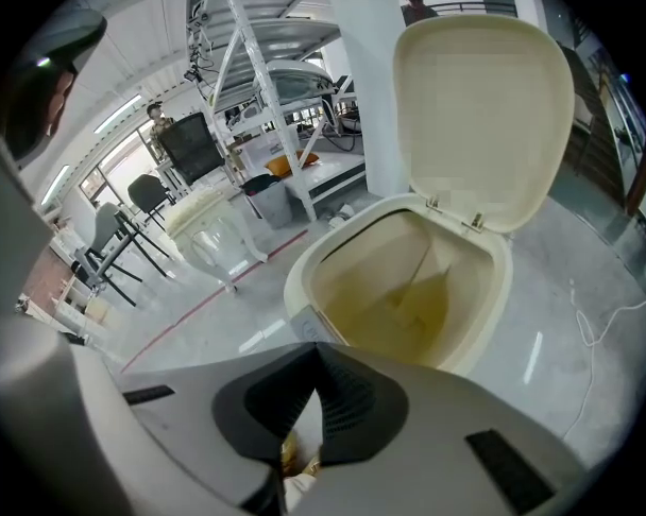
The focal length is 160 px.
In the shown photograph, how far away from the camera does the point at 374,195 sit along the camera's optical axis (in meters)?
0.910

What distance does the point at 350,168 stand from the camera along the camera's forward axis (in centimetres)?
87.1

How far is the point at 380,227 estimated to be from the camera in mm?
232

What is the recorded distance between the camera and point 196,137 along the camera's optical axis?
100.6cm

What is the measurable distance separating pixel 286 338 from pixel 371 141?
0.972m

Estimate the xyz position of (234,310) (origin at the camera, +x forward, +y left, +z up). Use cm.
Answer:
(61.3, 38.0, -22.6)

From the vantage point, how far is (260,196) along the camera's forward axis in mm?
739

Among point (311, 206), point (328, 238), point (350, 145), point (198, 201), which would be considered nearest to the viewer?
point (328, 238)

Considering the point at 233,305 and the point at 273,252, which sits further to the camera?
the point at 273,252

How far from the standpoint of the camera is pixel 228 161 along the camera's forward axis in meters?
1.429

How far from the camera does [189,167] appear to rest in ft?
3.747

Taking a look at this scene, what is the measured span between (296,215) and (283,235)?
0.178 m

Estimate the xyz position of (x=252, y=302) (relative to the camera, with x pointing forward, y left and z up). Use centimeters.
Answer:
(62.4, 29.6, -18.6)

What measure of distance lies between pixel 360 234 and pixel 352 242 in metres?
0.017

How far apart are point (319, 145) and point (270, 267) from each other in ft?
3.630

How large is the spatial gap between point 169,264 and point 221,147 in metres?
1.260

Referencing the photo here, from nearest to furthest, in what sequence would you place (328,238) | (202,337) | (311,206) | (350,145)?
(328,238) < (202,337) < (311,206) < (350,145)

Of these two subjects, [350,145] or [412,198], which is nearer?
[412,198]

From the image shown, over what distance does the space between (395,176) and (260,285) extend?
2.848 feet

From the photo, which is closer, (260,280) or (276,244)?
(260,280)

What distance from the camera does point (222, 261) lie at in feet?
2.732

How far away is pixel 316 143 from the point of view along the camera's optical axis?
1.194 meters

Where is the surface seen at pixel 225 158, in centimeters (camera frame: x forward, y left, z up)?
(138.3, 102.5, 106.6)
